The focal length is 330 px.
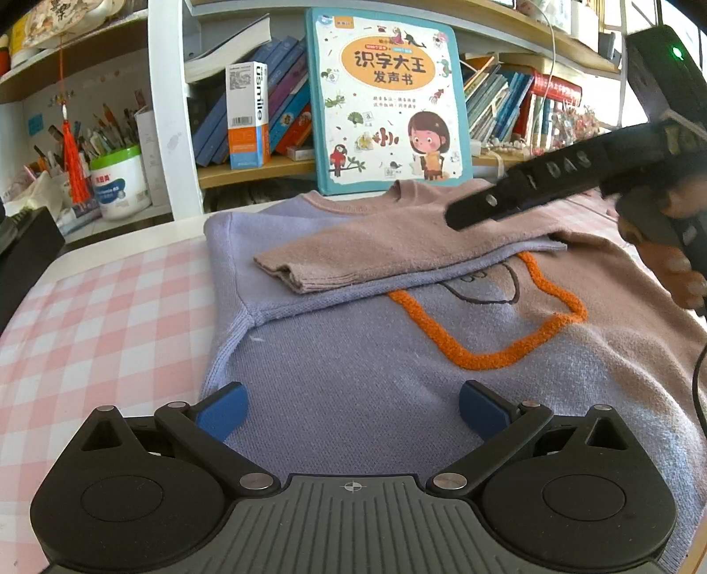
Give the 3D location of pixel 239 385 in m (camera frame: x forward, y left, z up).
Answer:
(0.132, 0.049, -0.034)

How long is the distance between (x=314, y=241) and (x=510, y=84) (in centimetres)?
57.8

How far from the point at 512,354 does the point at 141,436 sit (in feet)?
0.582

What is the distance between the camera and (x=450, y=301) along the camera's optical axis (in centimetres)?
21.3

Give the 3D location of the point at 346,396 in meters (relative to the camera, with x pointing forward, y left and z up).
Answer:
(0.152, 0.004, -0.043)

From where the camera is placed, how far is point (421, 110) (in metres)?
0.409

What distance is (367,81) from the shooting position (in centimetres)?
37.3

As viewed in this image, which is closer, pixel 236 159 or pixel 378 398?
pixel 378 398

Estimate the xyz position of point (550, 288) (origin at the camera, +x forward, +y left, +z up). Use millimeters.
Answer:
(227, -153, 13)

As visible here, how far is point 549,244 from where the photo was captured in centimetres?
26.9

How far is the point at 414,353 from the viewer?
175 mm

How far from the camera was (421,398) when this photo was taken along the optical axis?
5.87 inches

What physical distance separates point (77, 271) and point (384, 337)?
344 millimetres

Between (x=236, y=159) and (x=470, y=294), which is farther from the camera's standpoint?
(x=236, y=159)

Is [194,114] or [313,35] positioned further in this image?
[194,114]

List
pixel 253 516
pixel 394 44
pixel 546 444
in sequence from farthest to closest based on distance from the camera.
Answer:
1. pixel 394 44
2. pixel 546 444
3. pixel 253 516

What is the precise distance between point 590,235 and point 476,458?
316 millimetres

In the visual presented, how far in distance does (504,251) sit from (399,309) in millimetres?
114

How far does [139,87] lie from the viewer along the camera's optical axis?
1.397 feet

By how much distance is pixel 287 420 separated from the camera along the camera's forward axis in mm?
141

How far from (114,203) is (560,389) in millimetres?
530

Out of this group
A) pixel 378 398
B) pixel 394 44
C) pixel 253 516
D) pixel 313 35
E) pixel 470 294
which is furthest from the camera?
pixel 394 44

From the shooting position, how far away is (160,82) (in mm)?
260
